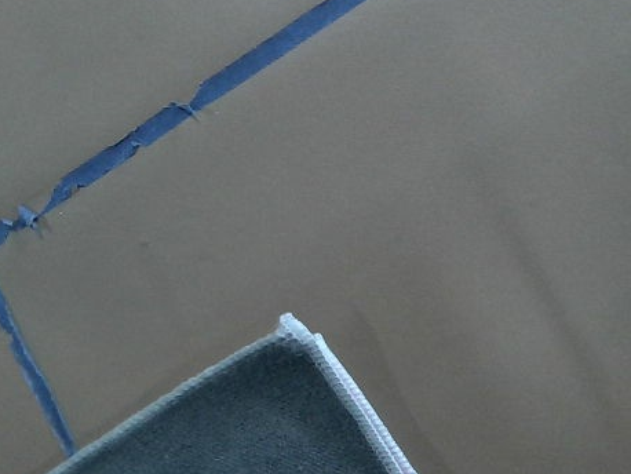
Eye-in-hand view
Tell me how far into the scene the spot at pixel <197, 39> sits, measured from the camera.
Approx. 27.9cm
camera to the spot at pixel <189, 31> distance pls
Approx. 28.0cm
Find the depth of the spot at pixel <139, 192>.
Approx. 29.0cm
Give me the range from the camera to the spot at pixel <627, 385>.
Approx. 25.3cm
